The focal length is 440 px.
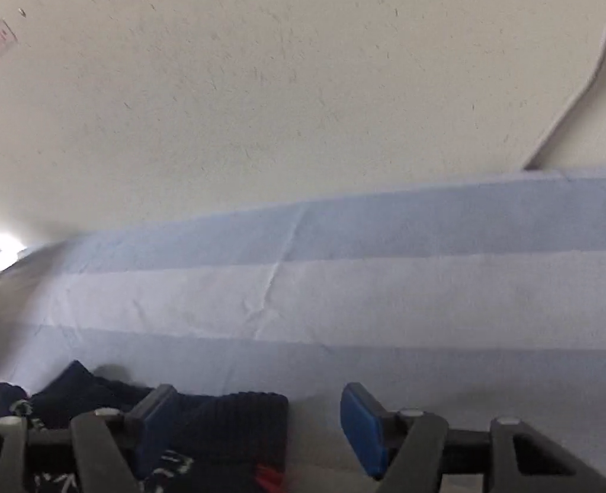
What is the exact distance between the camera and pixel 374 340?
0.23m

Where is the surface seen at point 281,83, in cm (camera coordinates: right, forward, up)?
(-1.4, 30.0, 11.6)

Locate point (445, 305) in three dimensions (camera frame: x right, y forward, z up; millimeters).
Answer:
(76, 227, -30)

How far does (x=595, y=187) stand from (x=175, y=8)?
0.989ft

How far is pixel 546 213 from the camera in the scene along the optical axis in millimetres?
243

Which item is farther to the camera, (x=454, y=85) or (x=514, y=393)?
(x=454, y=85)

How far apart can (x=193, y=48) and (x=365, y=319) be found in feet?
0.72

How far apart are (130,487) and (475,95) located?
0.956 feet

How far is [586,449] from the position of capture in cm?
14.3

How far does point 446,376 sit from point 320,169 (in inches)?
8.08

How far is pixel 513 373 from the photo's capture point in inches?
7.23

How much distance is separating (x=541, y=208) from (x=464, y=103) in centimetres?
8.6

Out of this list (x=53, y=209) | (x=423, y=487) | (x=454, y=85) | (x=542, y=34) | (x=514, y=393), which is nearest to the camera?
(x=423, y=487)

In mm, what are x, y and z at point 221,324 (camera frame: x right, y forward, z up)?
(-53, 282, -51)

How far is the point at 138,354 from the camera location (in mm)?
291

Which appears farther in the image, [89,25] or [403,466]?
[89,25]

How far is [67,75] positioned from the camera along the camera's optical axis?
0.32 metres

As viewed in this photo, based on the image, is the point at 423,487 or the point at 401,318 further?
the point at 401,318

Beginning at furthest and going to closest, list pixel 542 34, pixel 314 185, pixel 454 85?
pixel 314 185 → pixel 454 85 → pixel 542 34

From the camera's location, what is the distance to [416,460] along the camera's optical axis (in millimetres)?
73

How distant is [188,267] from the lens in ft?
1.12

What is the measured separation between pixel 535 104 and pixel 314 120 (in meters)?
0.16

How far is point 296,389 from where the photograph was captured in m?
0.23
